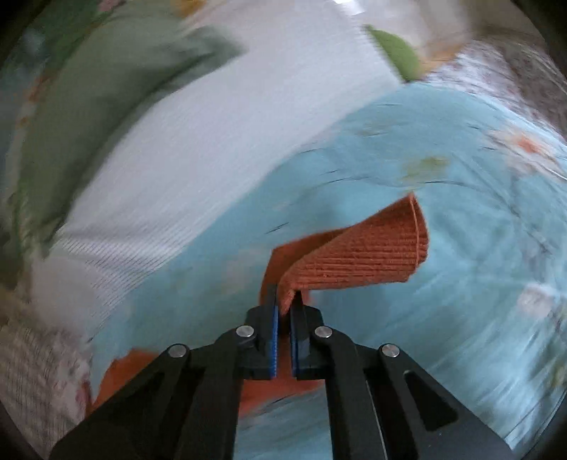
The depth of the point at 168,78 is 22 centimeters.
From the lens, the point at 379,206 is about 18 centimeters away.
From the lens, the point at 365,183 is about 20 centimeters away.
